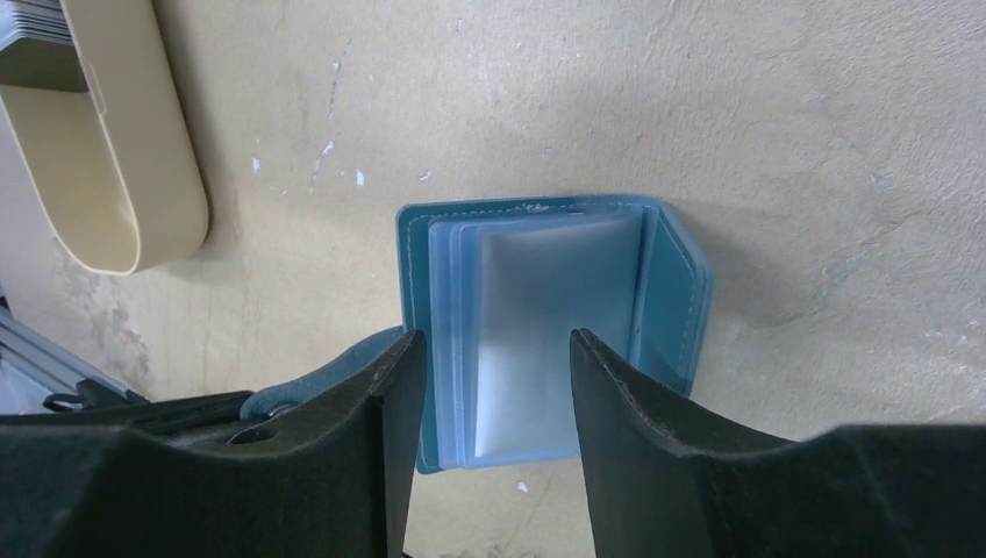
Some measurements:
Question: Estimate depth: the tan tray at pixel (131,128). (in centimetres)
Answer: 24.2 centimetres

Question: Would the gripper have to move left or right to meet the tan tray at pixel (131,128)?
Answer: Left

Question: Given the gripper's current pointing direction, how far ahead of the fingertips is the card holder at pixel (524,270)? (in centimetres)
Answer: 1.8 centimetres

